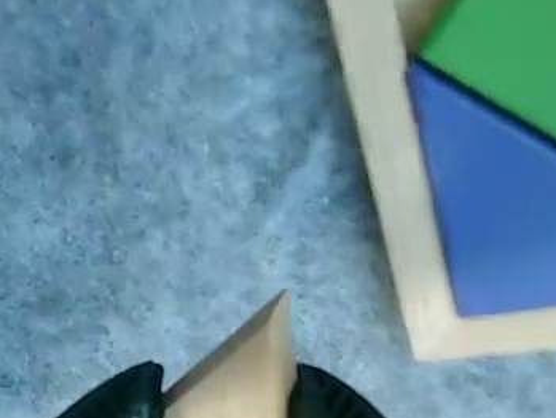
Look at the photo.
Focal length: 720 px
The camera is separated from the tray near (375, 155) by 12.1 centimetres.
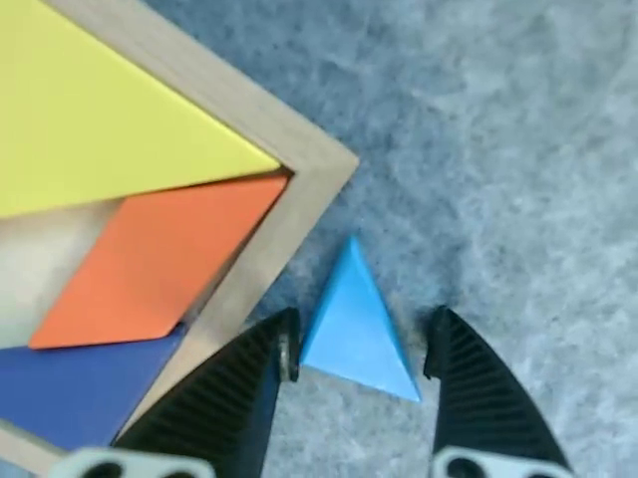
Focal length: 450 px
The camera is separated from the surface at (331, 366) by 11.1 centimetres.
